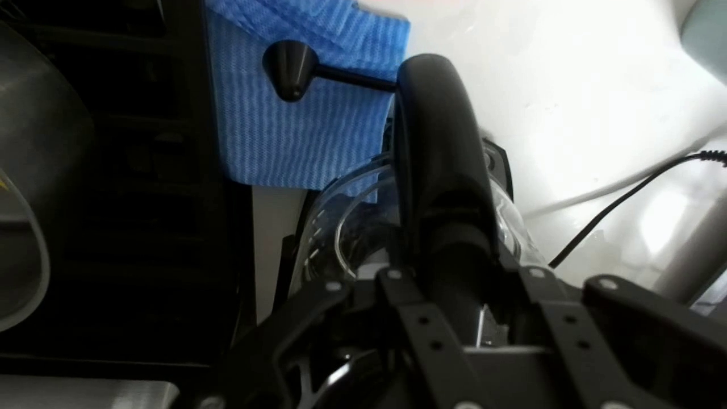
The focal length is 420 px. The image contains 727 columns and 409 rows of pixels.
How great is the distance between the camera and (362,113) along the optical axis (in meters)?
0.29

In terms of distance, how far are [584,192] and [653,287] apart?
0.544 ft

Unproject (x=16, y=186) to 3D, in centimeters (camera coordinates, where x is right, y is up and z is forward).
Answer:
(-15.7, 0.9, 18.7)

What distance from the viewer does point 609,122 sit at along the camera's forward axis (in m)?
0.32

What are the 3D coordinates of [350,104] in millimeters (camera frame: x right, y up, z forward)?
(-10, 71, 287)

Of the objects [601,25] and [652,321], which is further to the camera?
[601,25]

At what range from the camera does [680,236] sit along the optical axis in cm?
39.2

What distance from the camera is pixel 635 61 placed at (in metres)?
0.29

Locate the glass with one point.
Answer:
(327, 244)

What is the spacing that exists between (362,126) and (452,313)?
181 millimetres

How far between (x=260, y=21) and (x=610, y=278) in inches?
8.94

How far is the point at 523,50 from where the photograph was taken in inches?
11.23

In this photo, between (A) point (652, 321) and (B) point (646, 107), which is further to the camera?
(B) point (646, 107)

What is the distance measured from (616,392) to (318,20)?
24.3 cm

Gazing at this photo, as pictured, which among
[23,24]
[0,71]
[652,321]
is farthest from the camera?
[23,24]

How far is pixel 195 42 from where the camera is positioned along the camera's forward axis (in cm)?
24.5

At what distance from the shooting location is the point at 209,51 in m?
0.25

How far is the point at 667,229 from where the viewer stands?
388 mm
